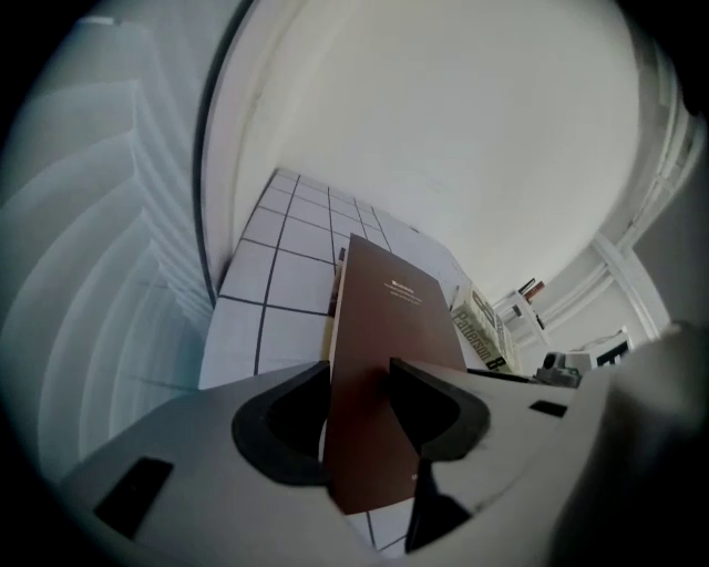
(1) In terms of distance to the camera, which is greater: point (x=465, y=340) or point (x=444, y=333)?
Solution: point (x=465, y=340)
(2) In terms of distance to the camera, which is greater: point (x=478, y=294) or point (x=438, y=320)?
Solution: point (x=478, y=294)
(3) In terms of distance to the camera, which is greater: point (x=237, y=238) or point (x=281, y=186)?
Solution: point (x=281, y=186)
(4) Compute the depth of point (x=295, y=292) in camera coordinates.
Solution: 6 inches
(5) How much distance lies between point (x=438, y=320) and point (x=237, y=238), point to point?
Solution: 8 inches
